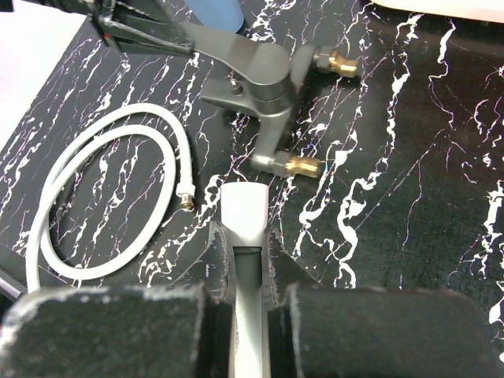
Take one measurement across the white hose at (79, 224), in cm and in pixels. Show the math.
Actual size ≈ 30.4 cm
Edge pixels: (26, 280), (178, 121)
Size in pixels = √((178 − 26)² + (280 − 121)²) = 220 px
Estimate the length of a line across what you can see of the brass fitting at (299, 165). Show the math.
Actual size ≈ 3.7 cm
Edge pixels: (285, 165), (320, 167)
Size in pixels = √((320 − 285)² + (167 − 165)²) = 35 px
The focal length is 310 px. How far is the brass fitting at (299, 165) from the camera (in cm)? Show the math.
Distance from the camera = focal length × actual size / size in pixels = 310 × 3.7 / 35 = 32.8 cm
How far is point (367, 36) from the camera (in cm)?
38.9
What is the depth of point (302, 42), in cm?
42.8
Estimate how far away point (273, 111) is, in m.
0.34
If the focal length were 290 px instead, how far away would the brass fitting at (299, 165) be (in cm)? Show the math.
Distance from the camera = focal length × actual size / size in pixels = 290 × 3.7 / 35 = 30.7 cm
